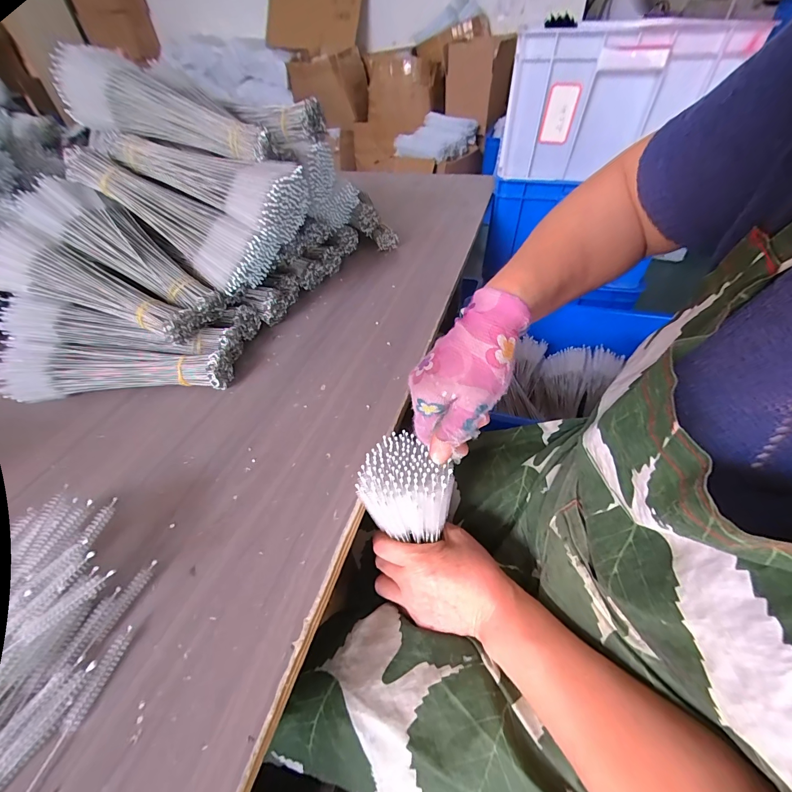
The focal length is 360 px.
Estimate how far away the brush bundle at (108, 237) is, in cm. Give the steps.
Opposite edges: (19, 195), (225, 307)
Physical size ≈ 28.9 cm
Size in pixels = √((225 − 19)² + (307 − 195)²) = 234 px
Distance from the camera = focal length × physical size / size in pixels = 360 × 28.9 / 234 = 44.5 cm
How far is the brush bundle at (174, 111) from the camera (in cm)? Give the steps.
Opposite edges: (56, 87), (267, 132)
Physical size ≈ 28.5 cm
Size in pixels = √((267 − 56)² + (132 − 87)²) = 216 px
Distance from the camera = focal length × physical size / size in pixels = 360 × 28.5 / 216 = 47.5 cm
